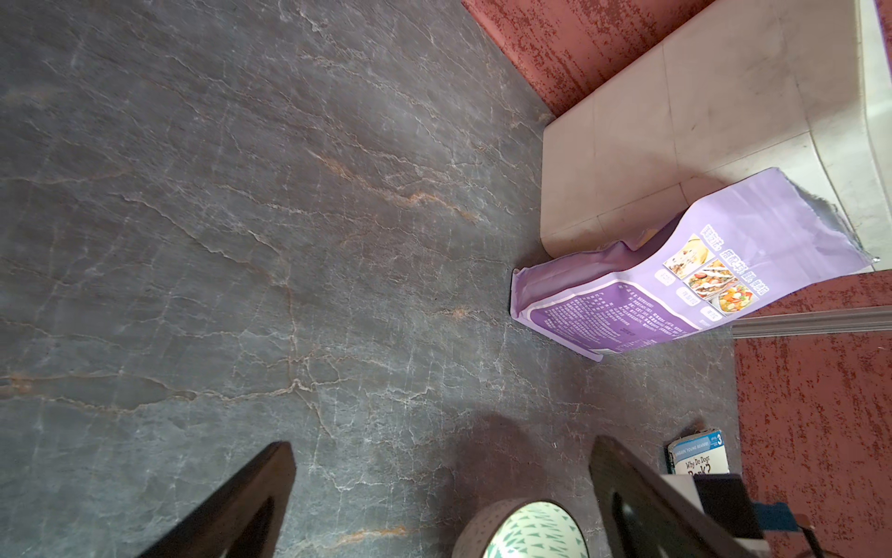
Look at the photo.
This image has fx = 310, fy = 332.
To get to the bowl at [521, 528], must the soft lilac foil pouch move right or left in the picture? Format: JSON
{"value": "left"}
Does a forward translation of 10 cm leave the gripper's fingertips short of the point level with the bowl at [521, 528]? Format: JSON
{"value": false}
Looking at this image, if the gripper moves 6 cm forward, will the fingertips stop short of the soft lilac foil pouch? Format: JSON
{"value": true}
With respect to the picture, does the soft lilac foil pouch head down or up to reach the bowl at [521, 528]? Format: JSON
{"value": "down"}
